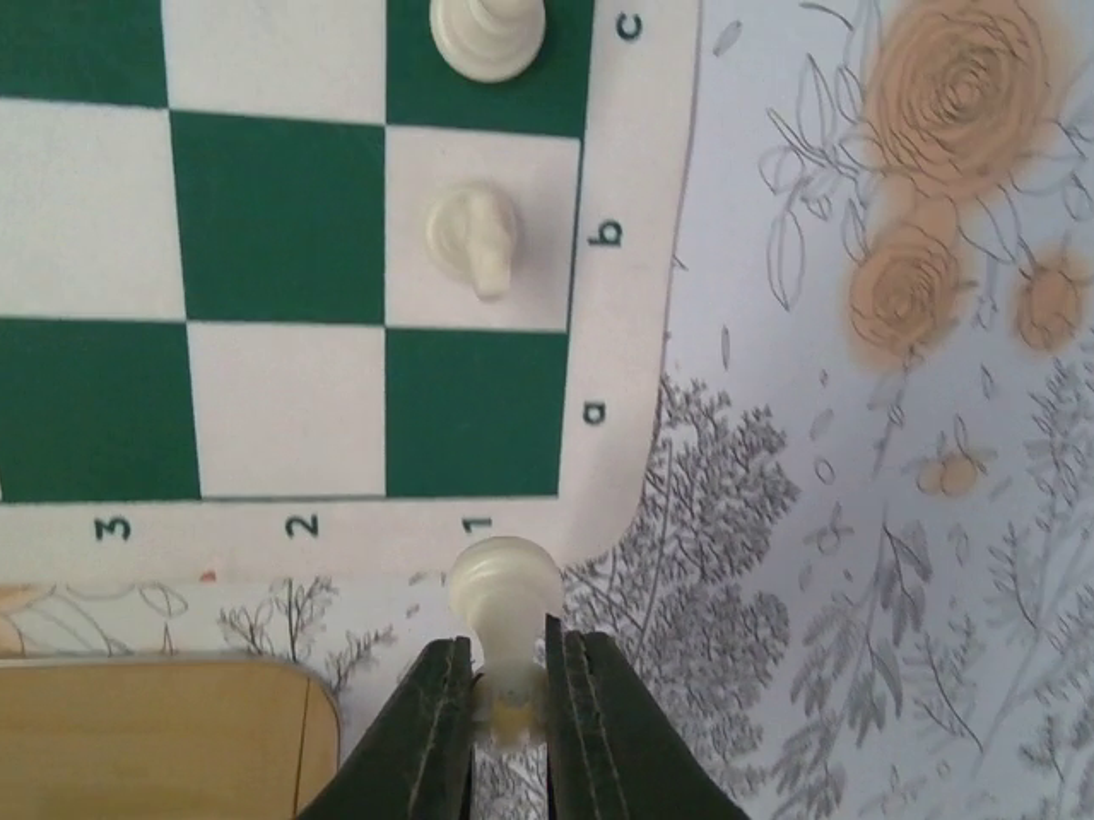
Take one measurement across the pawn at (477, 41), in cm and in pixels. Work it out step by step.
Real span ≈ 1.9 cm
Edges: (435, 41), (541, 41)
Span in the image = 541 - 435 = 106 px
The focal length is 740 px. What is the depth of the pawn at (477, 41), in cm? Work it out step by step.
Depth = focal length × real span / span in the image = 740 × 1.9 / 106 = 13.3 cm
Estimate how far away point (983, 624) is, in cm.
20.0
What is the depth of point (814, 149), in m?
0.15
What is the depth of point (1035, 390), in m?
0.18
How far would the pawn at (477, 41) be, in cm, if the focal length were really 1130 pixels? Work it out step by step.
Depth = focal length × real span / span in the image = 1130 × 1.9 / 106 = 20.3 cm
